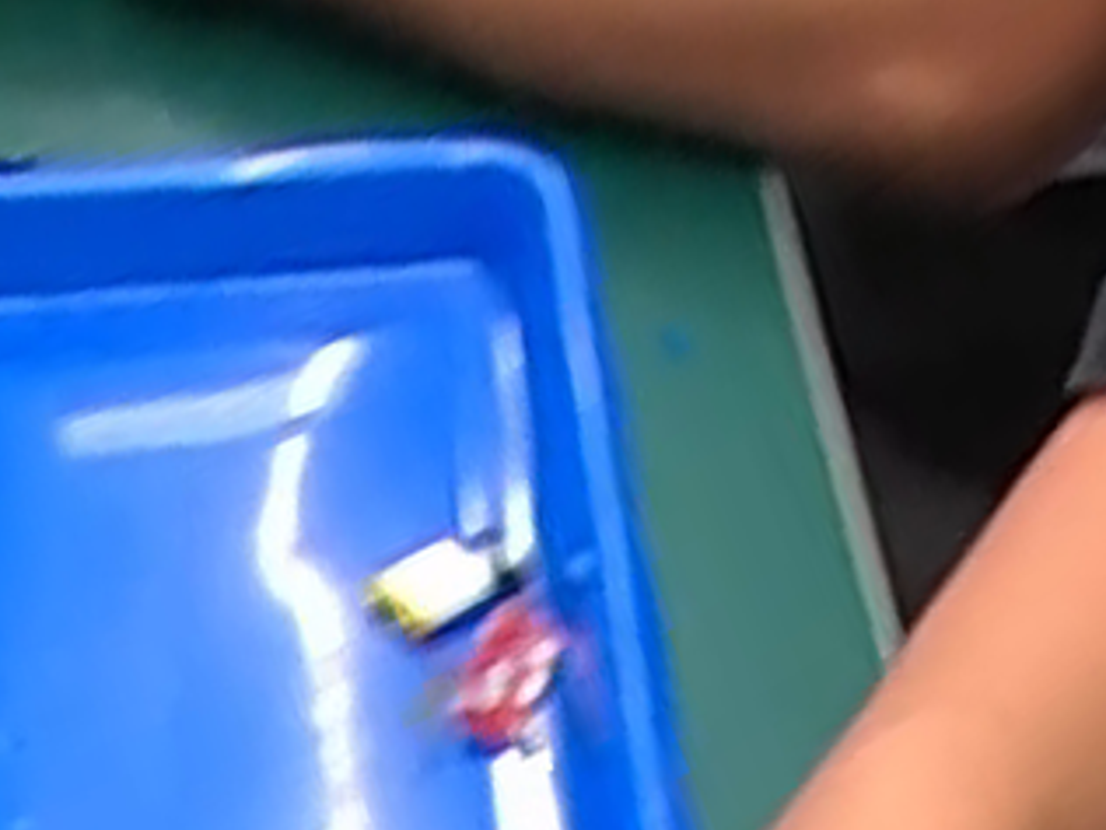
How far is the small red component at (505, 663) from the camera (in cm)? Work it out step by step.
Edges: (543, 603), (467, 746)
Real size ≈ 3.2 cm
Size in the image = sqrt((543 - 467)^2 + (746 - 603)^2) = 162 px
Focal length ≈ 2560 px
Distance from the camera = focal length * real size / size in the image = 2560 * 3.2 / 162 = 50.6 cm
